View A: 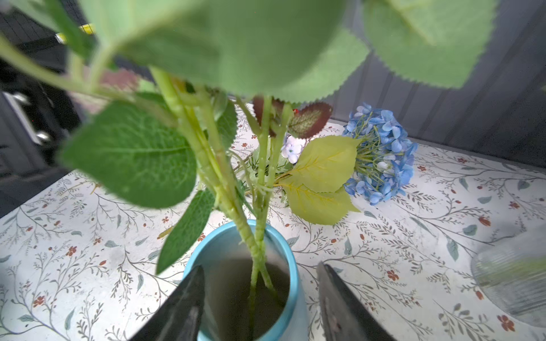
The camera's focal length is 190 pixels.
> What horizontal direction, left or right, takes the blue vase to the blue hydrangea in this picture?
right
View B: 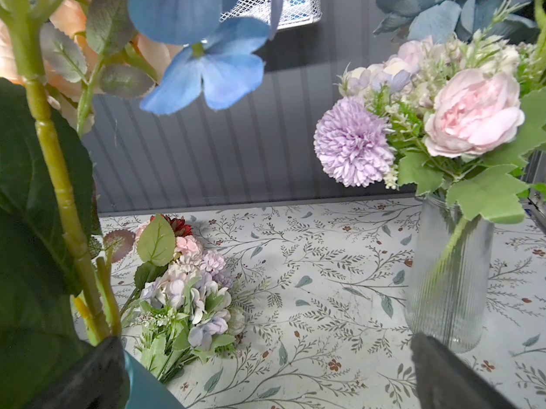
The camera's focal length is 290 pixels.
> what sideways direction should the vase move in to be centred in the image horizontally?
left
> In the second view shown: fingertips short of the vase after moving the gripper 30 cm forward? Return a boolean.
false
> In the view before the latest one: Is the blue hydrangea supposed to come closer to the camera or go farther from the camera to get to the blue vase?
closer
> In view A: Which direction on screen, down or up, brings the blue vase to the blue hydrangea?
up
